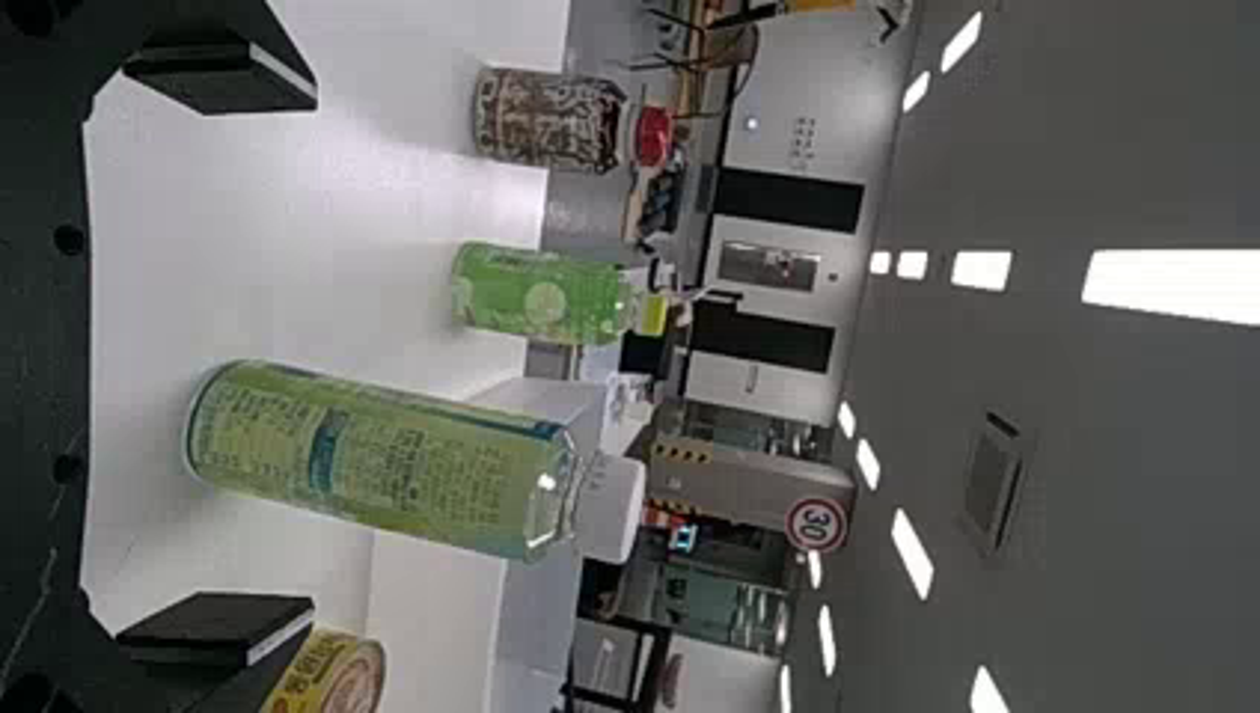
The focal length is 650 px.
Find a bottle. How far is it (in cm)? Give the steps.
Location: (465, 476)
Edges: (401, 530), (428, 399)
Span in pixels = √((428 − 401)² + (530 − 399)²) = 134 px
Actual span ≈ 5.1 cm
Distance from the camera = focal length × actual span ÷ span in pixels = 650 × 5.1 ÷ 134 = 24.7 cm
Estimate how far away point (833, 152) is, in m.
8.610
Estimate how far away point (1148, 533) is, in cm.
262.5
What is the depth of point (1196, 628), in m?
2.309
